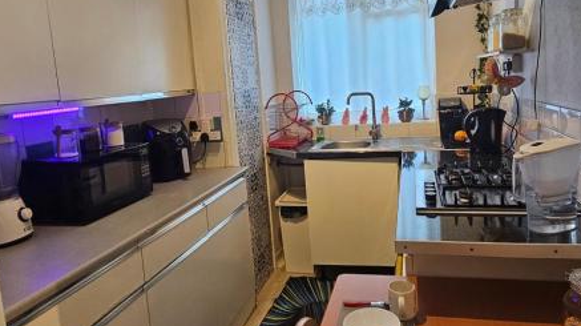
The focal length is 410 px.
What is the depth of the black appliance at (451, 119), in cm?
262.9
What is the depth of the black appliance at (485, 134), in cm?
206.2
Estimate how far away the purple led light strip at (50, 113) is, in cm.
176.3
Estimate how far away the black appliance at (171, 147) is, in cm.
223.4
